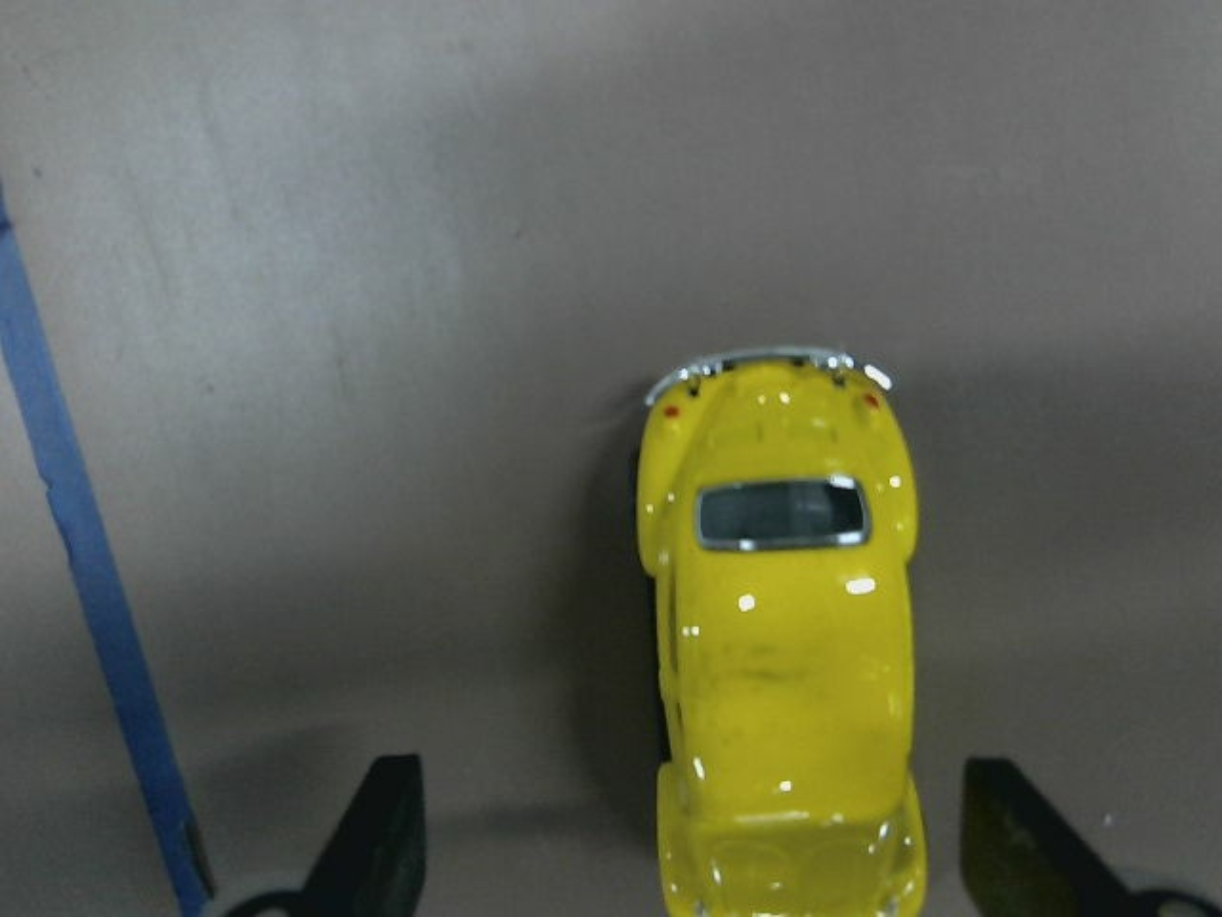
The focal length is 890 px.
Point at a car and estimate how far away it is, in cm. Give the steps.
Pixel: (781, 648)
Endpoints: (657, 638), (910, 631)
Size in the image = √((910 - 657)² + (638 - 631)²) = 253 px
Actual size ≈ 4.1 cm
Distance = focal length · actual size / size in the image = 890 · 4.1 / 253 = 14.4 cm
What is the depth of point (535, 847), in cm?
18.9
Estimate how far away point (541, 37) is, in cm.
15.5
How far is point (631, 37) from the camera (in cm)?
15.5
